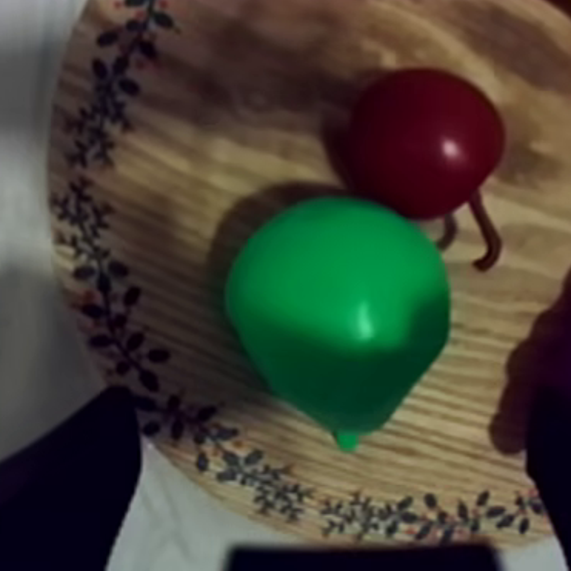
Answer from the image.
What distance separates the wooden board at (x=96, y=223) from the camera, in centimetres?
Somewhere near 19.9 centimetres.

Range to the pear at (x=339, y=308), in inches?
Looks like 6.3 inches.

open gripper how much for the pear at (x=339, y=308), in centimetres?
I'd put it at 6.4 centimetres.

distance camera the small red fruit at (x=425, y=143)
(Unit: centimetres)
The small red fruit at (x=425, y=143) sits about 16.9 centimetres away.

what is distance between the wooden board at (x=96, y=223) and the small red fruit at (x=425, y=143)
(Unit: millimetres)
About 116 millimetres apart.

